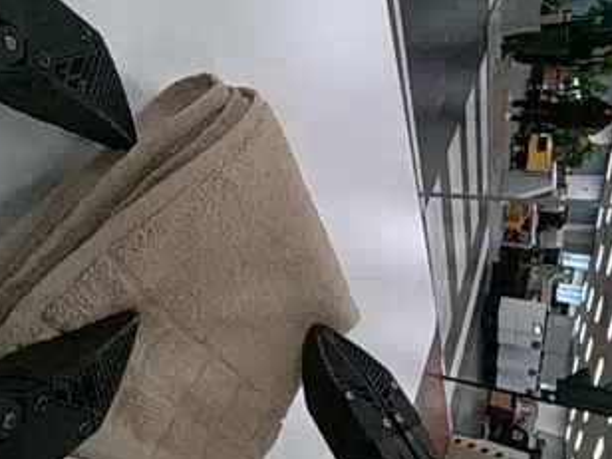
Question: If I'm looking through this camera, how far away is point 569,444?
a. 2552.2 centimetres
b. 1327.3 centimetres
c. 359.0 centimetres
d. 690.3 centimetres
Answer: d

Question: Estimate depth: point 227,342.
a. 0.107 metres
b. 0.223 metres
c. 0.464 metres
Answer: b

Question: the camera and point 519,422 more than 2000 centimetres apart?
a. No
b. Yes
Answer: a

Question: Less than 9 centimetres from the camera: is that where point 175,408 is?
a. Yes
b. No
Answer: b

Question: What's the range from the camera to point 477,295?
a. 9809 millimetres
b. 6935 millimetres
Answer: b

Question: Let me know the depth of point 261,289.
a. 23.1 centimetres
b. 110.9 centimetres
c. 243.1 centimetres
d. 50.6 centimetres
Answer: a

